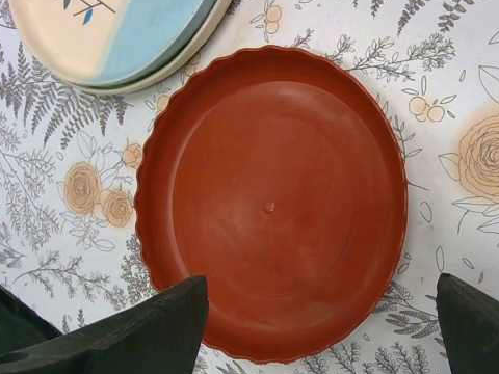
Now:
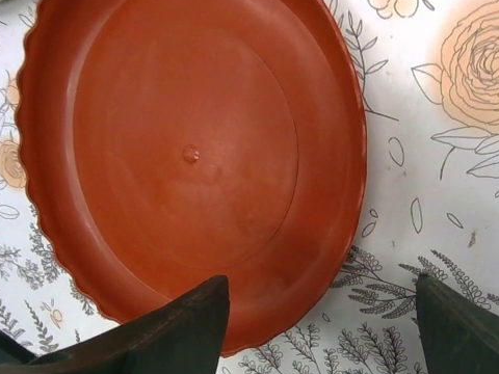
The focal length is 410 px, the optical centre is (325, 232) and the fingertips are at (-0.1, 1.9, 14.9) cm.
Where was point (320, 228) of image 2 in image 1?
[366, 266]
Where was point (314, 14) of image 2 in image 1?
[371, 114]
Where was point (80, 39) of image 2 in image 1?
[192, 122]
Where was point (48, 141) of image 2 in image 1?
[157, 192]
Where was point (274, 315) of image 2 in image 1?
[323, 333]
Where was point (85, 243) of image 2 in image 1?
[173, 272]
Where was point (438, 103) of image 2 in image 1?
[457, 179]
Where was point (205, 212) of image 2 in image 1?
[273, 251]
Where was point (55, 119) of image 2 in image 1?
[164, 176]
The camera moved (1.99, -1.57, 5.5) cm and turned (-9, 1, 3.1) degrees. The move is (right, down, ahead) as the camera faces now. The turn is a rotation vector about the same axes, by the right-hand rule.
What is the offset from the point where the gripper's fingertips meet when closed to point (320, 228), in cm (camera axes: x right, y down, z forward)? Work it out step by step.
Match in image 1: (366, 266)
Lens distortion: small
Without the rotation = (366, 266) rotated by (9, -1, -3.1) degrees = (359, 199)
Parallax in x = 359 - 320 = 39 px
Pixels from centre = 359 - 325 = 34 px
Depth = (focal length * move right - pixels from centre * move ahead) / parallax = (410 * 1.99 - 34 * 5.5) / 39 = (815.9 - 187) / 39 = 628.9 / 39 = 16.1 cm
Right of the camera = (x - centre x) * depth / focal length = (320 - 325) * 16.1 / 410 = -0.2 cm
Down from the camera = (y - centre y) * depth / focal length = (228 - 232) * 16.1 / 410 = -0.2 cm
From the fingertips = (right, down, depth) - fingertips = (-0.2, -0.2, 16.1) - (-0.1, 1.9, 14.9) = (-0.1, -2.1, 1.2) cm
Would the fingertips close on that exact spot? no
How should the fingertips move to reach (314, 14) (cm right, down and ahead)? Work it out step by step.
Match in image 1: (371, 114)
Lens distortion: small
Without the rotation = (371, 114) rotated by (9, -1, -3.1) degrees = (358, 38)
Parallax in x = 358 - 314 = 44 px
Pixels from centre = 358 - 325 = 33 px
Depth = (focal length * move right - pixels from centre * move ahead) / parallax = (410 * 1.99 - 33 * 5.5) / 44 = (815.9 - 181.5) / 44 = 634.4 / 44 = 14.4 cm
Right of the camera = (x - centre x) * depth / focal length = (314 - 325) * 14.4 / 410 = -0.4 cm
Down from the camera = (y - centre y) * depth / focal length = (14 - 232) * 14.4 / 410 = -7.7 cm
From the fingertips = (right, down, depth) - fingertips = (-0.4, -7.7, 14.4) - (-0.1, 1.9, 14.9) = (-0.3, -9.6, -0.5) cm
Would the fingertips close on that exact spot? no
